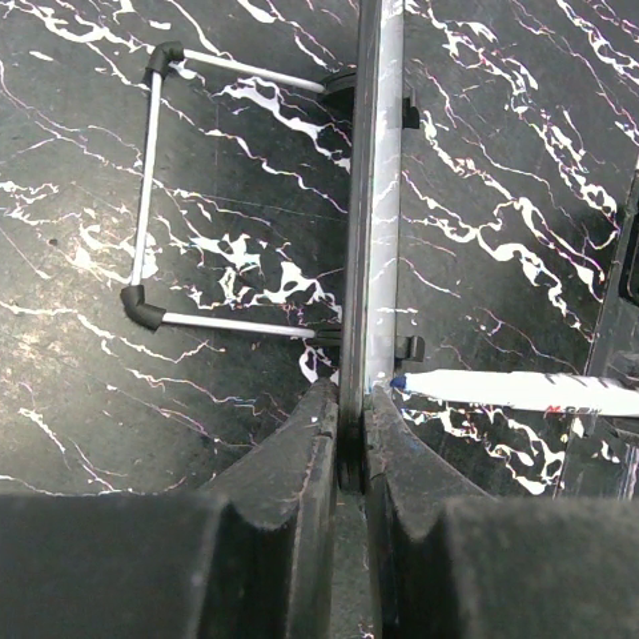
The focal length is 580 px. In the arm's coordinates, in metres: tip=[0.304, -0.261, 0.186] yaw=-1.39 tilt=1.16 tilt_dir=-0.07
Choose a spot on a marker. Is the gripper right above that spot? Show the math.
Marker: at (527, 392)
Where the gripper would land: (188, 422)
Offset right in the image ≈ 0.039 m
Offset up in the image ≈ 0.000 m
Image right, in the arm's axes = (cos(yaw), sin(yaw)) = (cos(-1.39), sin(-1.39)) = (0.180, -0.984)
Image up, in the arm's axes = (-sin(yaw), cos(yaw)) = (0.984, 0.180)
Move = offset right * image right + offset up * image up = 0.039 * (0.180, -0.984) + 0.000 * (0.984, 0.180) = (0.007, -0.038) m
New position = tip + move = (0.304, -0.261) + (0.007, -0.038) = (0.311, -0.299) m
Length of the move = sqrt(0.007^2 + (-0.038)^2) = 0.039 m
Lined up (within 0.02 m)? 0.039 >= 0.02, so no
